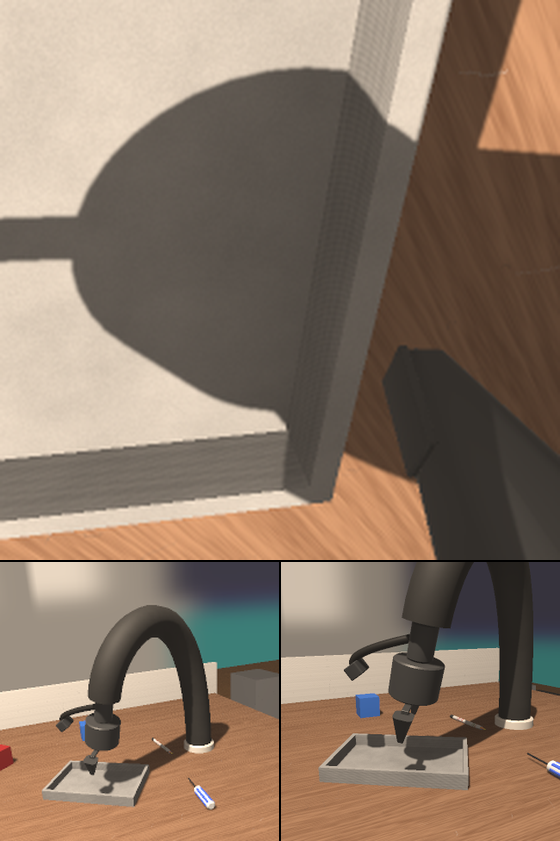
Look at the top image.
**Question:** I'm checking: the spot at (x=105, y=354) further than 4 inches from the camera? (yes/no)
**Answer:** Yes.

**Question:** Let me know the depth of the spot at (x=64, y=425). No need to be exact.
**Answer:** It's 8 inches away.

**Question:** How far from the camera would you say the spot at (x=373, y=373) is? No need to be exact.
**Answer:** 9 inches or so.

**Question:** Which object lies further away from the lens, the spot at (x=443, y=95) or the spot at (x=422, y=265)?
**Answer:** I think the spot at (x=422, y=265).

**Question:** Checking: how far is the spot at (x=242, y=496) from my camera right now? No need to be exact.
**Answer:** It's about 8 inches away.

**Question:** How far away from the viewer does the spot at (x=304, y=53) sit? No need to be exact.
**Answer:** It's about 6 inches away.

